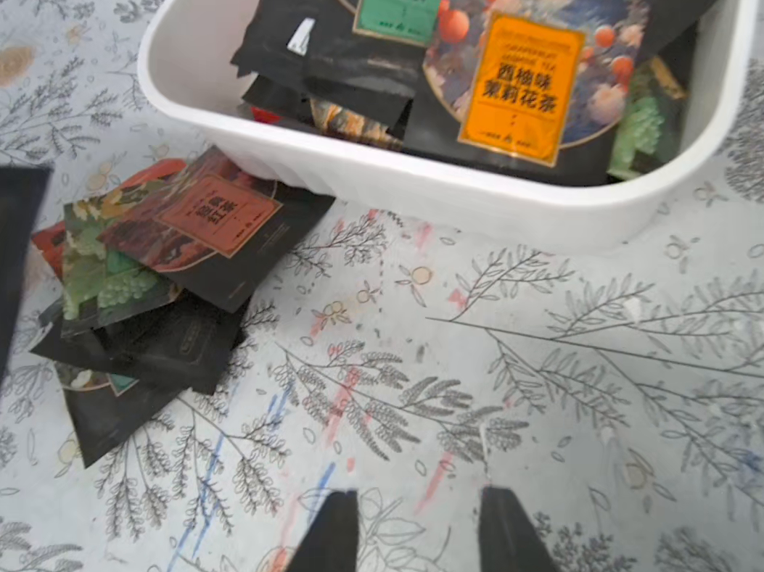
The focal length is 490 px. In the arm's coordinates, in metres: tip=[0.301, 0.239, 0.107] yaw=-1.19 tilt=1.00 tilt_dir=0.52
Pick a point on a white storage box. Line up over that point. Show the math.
White storage box: at (558, 206)
Spot straight below the gripper: (476, 526)
Gap right in the image ≈ 0.037 m
Gap up in the image ≈ 0.079 m
Image right, in the arm's axes = (cos(yaw), sin(yaw)) = (cos(-1.19), sin(-1.19)) = (0.372, -0.928)
Image up, in the arm's axes = (-sin(yaw), cos(yaw)) = (0.928, 0.372)
Move = gap right × image right + gap up × image up = 0.037 × (0.372, -0.928) + 0.079 × (0.928, 0.372) = (0.087, -0.005) m
Target = tip + move = (0.301, 0.239) + (0.087, -0.005) = (0.388, 0.234) m
Length of the move = √(0.087² + (-0.005)²) = 0.087 m
Lined up before the move (within 0.02 m)? 0.087 ≥ 0.02, so no
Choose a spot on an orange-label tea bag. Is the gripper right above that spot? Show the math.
Orange-label tea bag: at (524, 79)
Spot straight below the gripper: (476, 526)
Gap right in the image ≈ 0.032 m
Gap up in the image ≈ 0.139 m
Image right, in the arm's axes = (cos(yaw), sin(yaw)) = (cos(-1.19), sin(-1.19)) = (0.372, -0.928)
Image up, in the arm's axes = (-sin(yaw), cos(yaw)) = (0.928, 0.372)
Move = gap right × image right + gap up × image up = 0.032 × (0.372, -0.928) + 0.139 × (0.928, 0.372) = (0.141, 0.022) m
Target = tip + move = (0.301, 0.239) + (0.141, 0.022) = (0.442, 0.261) m
Length of the move = √(0.141² + 0.022²) = 0.143 m
Lined up (within 0.02 m)? 0.143 ≥ 0.02, so no
